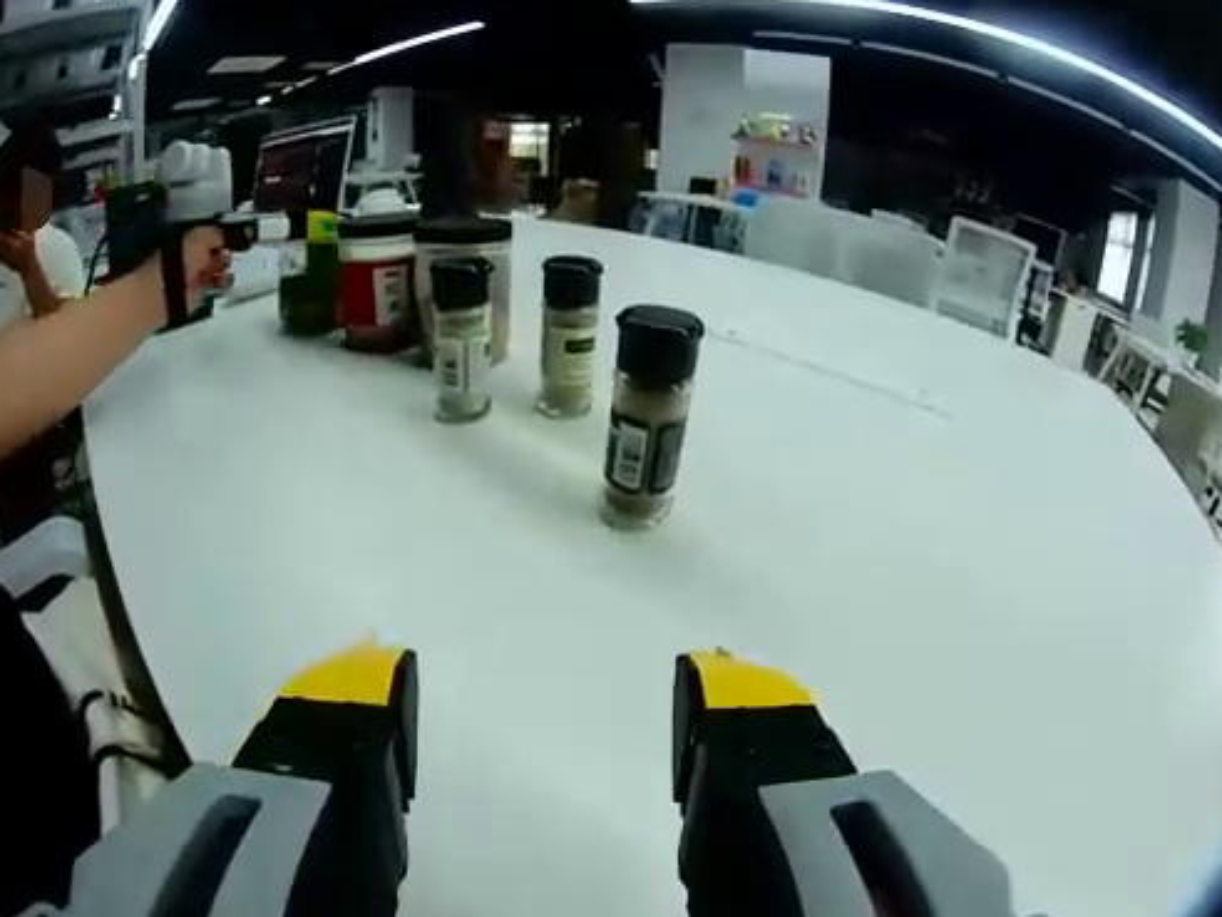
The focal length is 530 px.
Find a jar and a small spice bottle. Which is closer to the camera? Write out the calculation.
Jar: pixel (373, 244), depth ≈ 42.6 cm
Small spice bottle: pixel (661, 339), depth ≈ 21.9 cm
Compare the depths: 21.9 < 42.6
Closer to the camera: small spice bottle
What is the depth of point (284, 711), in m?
0.071
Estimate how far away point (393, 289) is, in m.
0.442
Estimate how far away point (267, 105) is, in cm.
460.4
